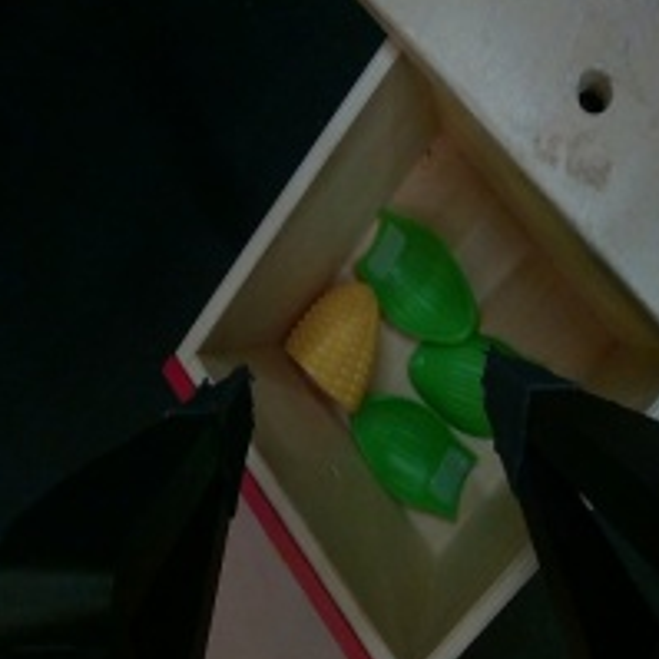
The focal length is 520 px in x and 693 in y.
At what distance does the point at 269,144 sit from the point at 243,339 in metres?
0.100

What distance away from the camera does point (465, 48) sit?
13.9 cm

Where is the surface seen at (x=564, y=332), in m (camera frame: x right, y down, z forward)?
(0.102, 0.001, 0.223)

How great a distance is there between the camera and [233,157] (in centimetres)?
27.2

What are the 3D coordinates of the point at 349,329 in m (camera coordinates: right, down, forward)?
(0.009, 0.000, 0.229)

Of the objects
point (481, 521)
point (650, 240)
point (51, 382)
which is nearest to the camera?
point (650, 240)

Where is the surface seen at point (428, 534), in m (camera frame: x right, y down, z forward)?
(0.045, 0.070, 0.235)

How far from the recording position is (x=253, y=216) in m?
0.267

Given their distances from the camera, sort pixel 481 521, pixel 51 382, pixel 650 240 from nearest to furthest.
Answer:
1. pixel 650 240
2. pixel 481 521
3. pixel 51 382

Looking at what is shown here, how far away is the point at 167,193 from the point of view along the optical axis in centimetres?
28.2

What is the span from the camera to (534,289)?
0.743 feet

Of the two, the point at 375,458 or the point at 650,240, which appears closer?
the point at 650,240

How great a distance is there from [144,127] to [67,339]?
0.099m

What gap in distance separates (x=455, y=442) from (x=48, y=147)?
0.853ft

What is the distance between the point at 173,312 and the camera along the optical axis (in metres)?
0.278

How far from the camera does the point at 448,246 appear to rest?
23.6 cm

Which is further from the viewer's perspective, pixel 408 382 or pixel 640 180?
pixel 408 382

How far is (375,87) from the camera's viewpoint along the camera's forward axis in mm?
155

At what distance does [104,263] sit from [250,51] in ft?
0.389

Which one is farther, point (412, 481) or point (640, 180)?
point (412, 481)

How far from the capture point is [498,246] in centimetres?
23.1

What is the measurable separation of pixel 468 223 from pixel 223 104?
5.36 inches

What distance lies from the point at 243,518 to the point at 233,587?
0.027m
